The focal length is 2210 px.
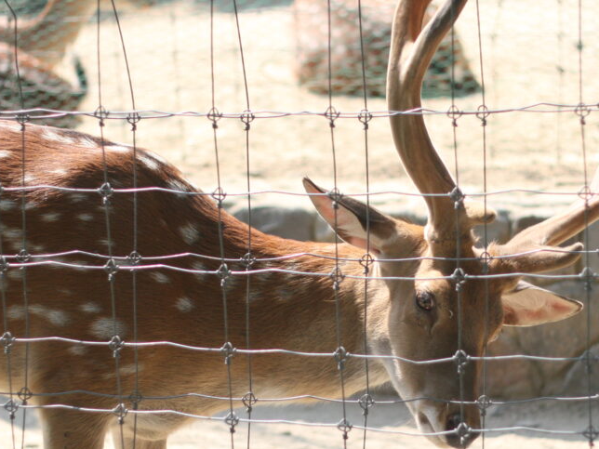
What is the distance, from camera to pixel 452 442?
6747 mm

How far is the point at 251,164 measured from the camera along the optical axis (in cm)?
1349

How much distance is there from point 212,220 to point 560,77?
7.56 metres

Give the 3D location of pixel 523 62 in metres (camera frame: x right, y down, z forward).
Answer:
(1.64, -1.19, 16.18)

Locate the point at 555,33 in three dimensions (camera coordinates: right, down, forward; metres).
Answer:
(1.87, -1.40, 16.09)

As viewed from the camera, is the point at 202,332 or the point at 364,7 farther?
the point at 364,7

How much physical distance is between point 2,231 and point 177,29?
1233cm

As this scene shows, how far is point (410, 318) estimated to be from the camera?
6.98m

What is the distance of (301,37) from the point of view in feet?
56.1

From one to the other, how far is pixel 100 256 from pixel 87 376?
0.50m

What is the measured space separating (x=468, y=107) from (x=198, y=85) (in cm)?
221

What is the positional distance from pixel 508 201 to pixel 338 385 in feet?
12.0

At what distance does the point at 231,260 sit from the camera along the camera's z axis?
6.76m

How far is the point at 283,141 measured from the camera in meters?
14.4

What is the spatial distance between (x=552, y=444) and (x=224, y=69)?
25.9 feet

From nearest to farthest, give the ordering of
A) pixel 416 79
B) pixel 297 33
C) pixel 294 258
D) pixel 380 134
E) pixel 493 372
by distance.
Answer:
pixel 416 79 < pixel 294 258 < pixel 493 372 < pixel 380 134 < pixel 297 33

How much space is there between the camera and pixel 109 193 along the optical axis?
6282 mm

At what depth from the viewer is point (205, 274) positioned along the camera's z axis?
7.44 metres

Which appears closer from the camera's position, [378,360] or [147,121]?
[378,360]

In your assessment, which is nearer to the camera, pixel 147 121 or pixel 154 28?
pixel 147 121

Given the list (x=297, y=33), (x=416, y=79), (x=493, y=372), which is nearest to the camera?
(x=416, y=79)

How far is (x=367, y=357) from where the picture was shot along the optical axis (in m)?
6.78

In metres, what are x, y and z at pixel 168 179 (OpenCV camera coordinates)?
(-0.45, -0.15, 7.56)
